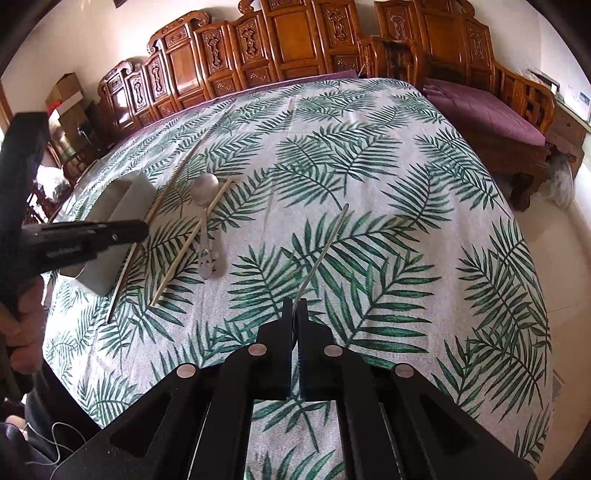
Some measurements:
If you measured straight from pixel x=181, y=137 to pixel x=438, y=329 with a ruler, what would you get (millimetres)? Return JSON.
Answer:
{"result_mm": 614}
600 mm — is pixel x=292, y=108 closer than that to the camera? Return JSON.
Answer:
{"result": true}
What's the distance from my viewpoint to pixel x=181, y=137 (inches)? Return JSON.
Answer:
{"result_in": 18.5}
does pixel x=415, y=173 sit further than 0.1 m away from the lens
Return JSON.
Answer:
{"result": true}
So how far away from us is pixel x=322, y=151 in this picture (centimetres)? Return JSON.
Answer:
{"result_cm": 29.2}
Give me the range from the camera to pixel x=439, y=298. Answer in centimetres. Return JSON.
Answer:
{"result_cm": 15.2}
